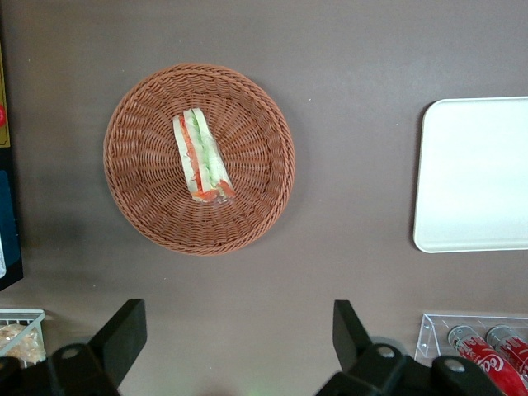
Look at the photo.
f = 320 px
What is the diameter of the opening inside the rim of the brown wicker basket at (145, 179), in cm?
27.5

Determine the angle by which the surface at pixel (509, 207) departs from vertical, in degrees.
90

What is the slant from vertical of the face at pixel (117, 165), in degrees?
29

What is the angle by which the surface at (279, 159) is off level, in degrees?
59

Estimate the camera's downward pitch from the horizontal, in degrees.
77

